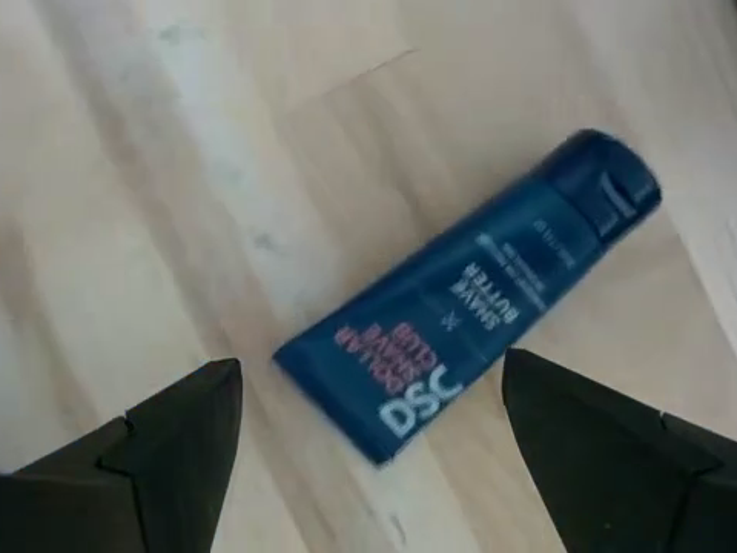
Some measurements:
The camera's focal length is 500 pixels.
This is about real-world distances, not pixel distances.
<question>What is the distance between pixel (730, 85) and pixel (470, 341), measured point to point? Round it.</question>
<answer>11 cm.</answer>
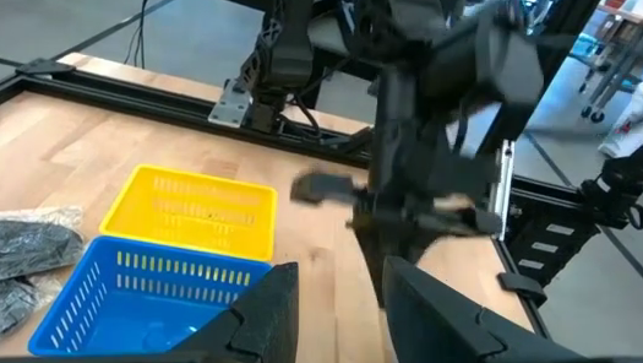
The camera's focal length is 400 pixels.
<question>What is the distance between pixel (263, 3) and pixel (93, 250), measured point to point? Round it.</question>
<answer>81 cm.</answer>
